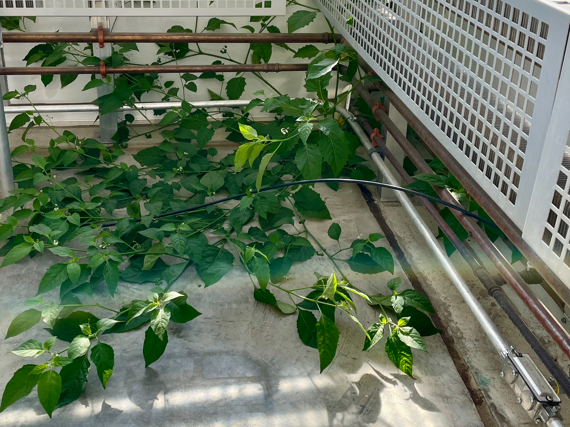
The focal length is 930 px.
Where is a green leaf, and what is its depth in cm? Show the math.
Pixel: (326, 340)
Endpoints: (323, 371), (326, 315)
Size in the image = √((326 - 323)² + (371 - 315)²) = 56 px
True size ≈ 12.3 cm
Distance from the camera = focal length × true size / size in the image = 930 × 12.3 / 56 = 204.3 cm
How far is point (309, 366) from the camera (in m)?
2.085
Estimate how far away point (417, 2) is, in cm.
204.5
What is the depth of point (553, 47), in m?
1.578
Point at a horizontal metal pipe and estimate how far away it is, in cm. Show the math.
Pixel: (168, 37)
Endpoints: (2, 37), (333, 40)
Size in the image = √((333 - 2)² + (40 - 37)²) = 331 px
True size ≈ 102.6 cm
Distance from the camera = focal length × true size / size in the image = 930 × 102.6 / 331 = 288.3 cm
